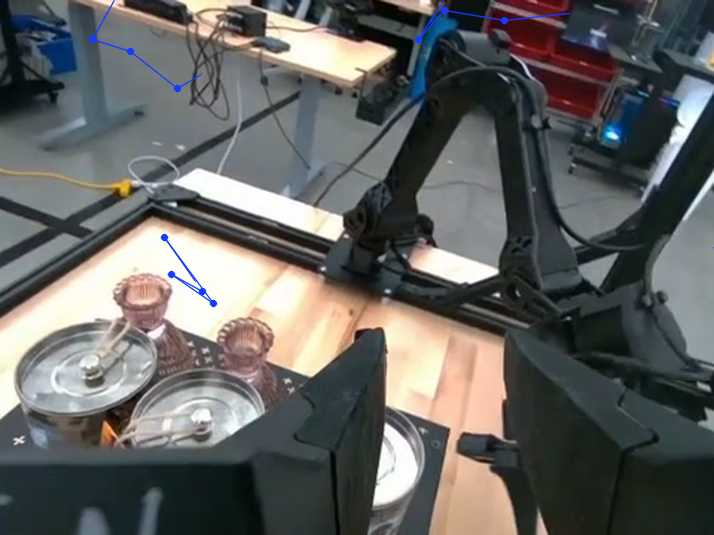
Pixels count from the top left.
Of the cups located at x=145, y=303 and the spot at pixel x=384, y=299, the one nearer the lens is the cups located at x=145, y=303.
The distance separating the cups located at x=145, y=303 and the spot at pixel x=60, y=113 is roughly 137.6 in.
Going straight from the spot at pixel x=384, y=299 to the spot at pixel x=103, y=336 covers 18.9 in.
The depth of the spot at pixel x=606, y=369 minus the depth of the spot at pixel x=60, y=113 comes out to -112.5 in.
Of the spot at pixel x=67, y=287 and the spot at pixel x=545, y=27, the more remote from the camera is the spot at pixel x=545, y=27.
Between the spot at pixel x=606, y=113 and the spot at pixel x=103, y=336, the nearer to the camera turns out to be the spot at pixel x=103, y=336.
